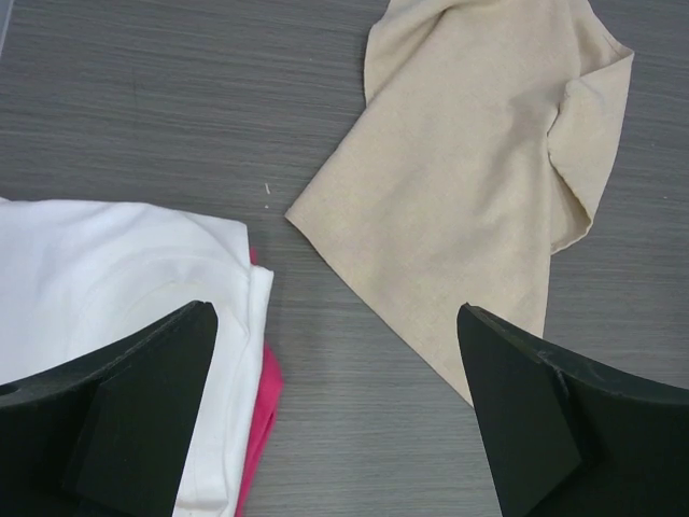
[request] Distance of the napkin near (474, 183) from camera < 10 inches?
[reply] no
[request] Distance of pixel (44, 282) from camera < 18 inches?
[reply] yes
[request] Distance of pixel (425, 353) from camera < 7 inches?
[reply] no
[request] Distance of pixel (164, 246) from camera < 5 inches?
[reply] no
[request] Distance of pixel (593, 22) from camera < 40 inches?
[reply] yes
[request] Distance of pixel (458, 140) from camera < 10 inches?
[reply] no
